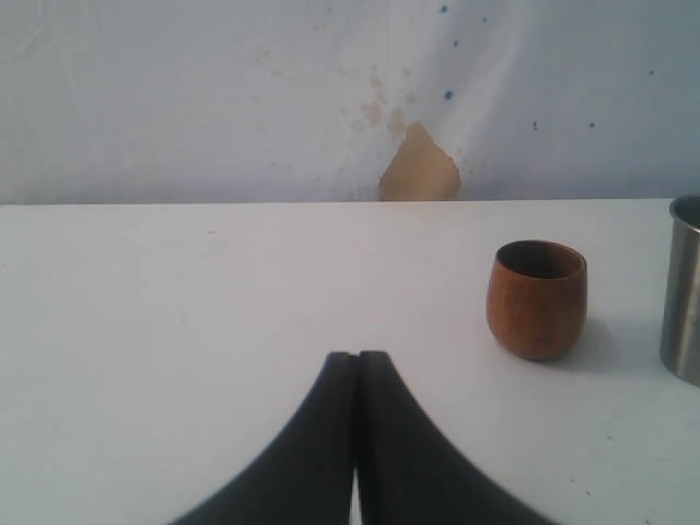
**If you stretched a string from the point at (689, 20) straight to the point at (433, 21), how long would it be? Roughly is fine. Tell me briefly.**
Looks like 0.27 m.

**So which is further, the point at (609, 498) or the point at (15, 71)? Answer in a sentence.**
That's the point at (15, 71).

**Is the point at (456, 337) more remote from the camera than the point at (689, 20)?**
no

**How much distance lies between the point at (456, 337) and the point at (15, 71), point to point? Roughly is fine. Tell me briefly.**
Approximately 0.61 m.

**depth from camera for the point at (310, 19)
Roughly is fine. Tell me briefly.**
About 0.60 m.

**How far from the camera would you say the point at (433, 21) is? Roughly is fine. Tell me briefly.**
Close to 0.60 m.

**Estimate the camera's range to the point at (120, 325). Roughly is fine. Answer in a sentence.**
It's about 0.48 m away.

